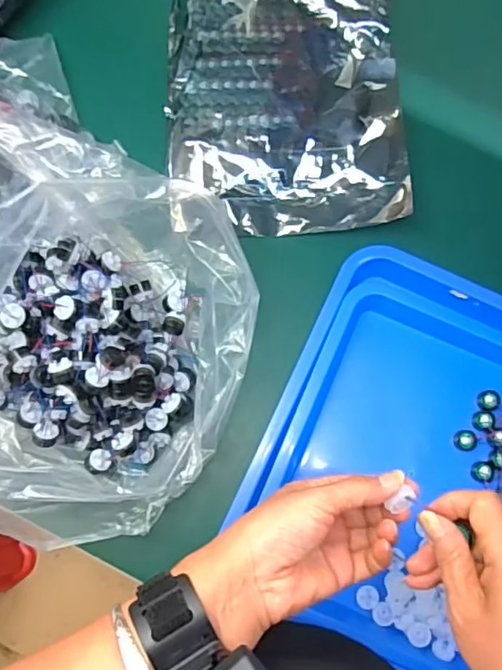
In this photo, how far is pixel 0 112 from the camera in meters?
0.547

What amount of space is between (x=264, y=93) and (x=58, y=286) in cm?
31.6

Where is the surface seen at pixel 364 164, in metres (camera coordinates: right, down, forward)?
(0.123, -0.184, 0.612)

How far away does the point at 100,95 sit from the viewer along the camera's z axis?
803mm

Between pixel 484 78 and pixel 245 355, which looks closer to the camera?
pixel 245 355

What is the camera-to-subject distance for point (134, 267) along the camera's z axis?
1.860ft

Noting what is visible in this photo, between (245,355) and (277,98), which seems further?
(277,98)

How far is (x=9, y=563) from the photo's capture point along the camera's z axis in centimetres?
119.8

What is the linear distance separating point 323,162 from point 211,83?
15.2 cm

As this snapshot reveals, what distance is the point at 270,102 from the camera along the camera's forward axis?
2.090ft

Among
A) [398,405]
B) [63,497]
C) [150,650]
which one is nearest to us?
[150,650]

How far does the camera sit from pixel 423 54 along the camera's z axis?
2.341 feet

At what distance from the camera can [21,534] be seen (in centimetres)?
49.4

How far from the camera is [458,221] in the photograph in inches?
24.78

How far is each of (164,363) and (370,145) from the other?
32.4 centimetres

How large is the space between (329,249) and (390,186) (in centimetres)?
9.2

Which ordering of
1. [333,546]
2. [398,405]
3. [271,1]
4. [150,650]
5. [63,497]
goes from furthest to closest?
1. [271,1]
2. [398,405]
3. [63,497]
4. [333,546]
5. [150,650]

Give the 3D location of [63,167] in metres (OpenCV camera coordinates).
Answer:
(-0.181, -0.161, 0.562)

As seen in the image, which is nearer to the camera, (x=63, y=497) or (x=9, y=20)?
(x=63, y=497)

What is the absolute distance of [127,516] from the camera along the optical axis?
1.711ft

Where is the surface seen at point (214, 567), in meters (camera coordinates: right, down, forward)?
(-0.020, 0.130, 0.306)

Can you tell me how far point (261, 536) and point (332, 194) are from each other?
416mm

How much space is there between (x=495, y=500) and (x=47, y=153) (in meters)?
0.494
